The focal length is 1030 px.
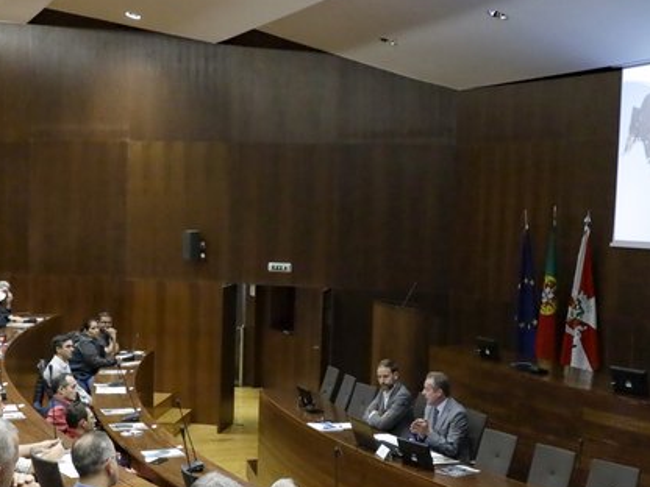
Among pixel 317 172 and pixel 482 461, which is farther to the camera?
pixel 317 172

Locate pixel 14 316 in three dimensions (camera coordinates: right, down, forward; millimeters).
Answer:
(-3583, 838, 11697)

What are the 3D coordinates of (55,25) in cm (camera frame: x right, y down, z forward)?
(-325, -261, 1237)

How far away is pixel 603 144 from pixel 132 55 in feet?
18.9

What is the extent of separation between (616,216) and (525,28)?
1.82 metres

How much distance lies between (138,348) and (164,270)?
1.00 m

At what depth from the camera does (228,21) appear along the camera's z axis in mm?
10613

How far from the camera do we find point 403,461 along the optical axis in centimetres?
640

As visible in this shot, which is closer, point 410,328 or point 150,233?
point 410,328

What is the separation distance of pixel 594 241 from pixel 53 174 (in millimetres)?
6459

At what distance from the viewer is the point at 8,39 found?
486 inches

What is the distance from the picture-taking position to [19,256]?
40.9 ft

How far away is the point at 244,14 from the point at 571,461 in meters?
5.73

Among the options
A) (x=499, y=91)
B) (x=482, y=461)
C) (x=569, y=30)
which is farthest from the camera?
(x=499, y=91)

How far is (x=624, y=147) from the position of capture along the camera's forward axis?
360 inches

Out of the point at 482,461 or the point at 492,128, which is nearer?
the point at 482,461

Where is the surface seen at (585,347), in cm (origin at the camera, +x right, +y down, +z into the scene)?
(231, 93, 937)

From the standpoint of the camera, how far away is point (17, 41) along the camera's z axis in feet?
40.5

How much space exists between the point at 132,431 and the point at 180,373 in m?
5.45

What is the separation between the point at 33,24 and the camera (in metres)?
12.4

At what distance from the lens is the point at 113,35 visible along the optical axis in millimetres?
12330

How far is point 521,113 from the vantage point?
10.5 metres

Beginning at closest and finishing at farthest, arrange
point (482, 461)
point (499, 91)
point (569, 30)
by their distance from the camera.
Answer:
point (482, 461) → point (569, 30) → point (499, 91)
